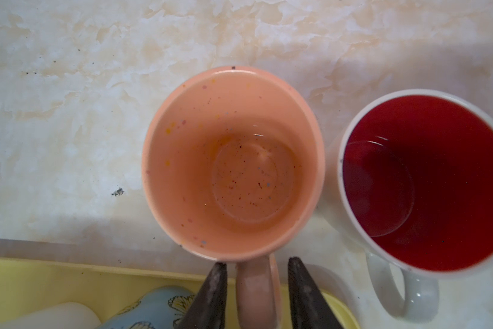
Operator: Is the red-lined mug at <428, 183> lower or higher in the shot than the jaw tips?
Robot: The red-lined mug at <428, 183> is higher in the shot.
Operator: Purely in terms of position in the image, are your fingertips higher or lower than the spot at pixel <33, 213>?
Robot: In the image, the fingertips appear lower than the spot at pixel <33, 213>.
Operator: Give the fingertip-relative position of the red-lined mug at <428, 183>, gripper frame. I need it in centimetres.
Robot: It's 12.6 centimetres to the right, 0.4 centimetres up and 5.8 centimetres forward.
